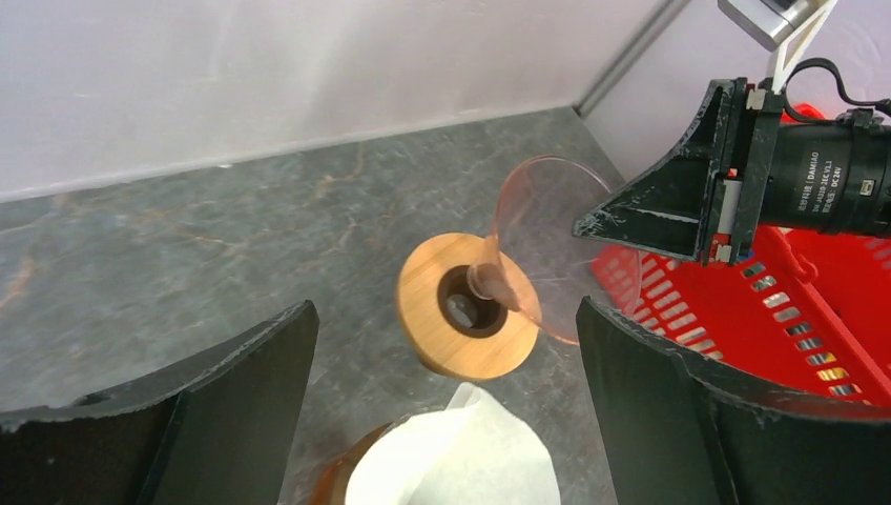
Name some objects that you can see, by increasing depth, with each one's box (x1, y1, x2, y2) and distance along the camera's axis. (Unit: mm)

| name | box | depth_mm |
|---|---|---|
| white paper coffee filter | [345, 383, 560, 505] | 223 |
| round wooden container | [396, 234, 539, 381] | 347 |
| red plastic basket | [631, 226, 891, 406] | 405 |

